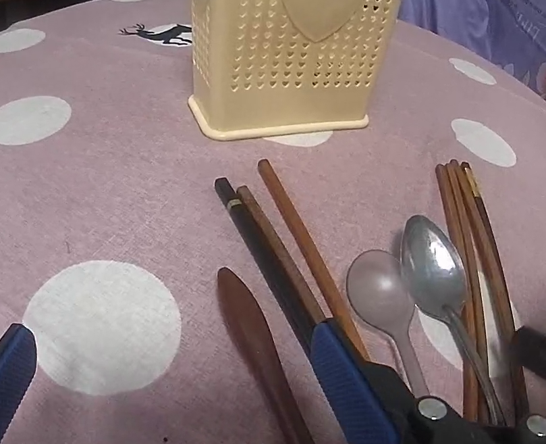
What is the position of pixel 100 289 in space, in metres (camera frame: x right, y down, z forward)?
(-0.077, 0.031, 0.174)

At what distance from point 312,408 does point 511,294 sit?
0.144 m

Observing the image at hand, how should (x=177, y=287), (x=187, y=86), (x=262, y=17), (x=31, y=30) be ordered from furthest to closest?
(x=31, y=30)
(x=187, y=86)
(x=262, y=17)
(x=177, y=287)

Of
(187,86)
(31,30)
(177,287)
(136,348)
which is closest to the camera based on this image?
(136,348)

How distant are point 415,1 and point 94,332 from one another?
2.859 ft

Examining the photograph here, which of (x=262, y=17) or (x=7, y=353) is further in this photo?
(x=262, y=17)

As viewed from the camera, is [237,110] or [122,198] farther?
[237,110]

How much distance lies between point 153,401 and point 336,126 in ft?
0.747

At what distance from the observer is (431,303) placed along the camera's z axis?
0.192 metres

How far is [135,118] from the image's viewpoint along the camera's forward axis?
0.276 metres

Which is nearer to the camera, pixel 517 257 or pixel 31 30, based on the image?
pixel 517 257

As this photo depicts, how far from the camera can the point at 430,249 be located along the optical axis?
0.652 feet

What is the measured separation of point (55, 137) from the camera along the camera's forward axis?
0.814 feet

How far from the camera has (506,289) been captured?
21.0cm

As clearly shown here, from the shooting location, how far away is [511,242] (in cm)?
24.7

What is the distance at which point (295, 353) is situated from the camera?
0.560 feet

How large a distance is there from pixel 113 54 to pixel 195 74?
13.3cm

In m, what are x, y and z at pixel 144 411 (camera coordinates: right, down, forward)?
(-0.045, 0.072, 0.140)

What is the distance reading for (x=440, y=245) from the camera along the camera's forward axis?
19.9 centimetres

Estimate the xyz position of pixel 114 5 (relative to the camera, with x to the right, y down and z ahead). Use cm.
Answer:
(-19.8, -29.3, 46.9)

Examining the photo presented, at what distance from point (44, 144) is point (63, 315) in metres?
0.137

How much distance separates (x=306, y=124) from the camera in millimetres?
290

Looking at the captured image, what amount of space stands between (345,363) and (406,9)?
85.8 centimetres
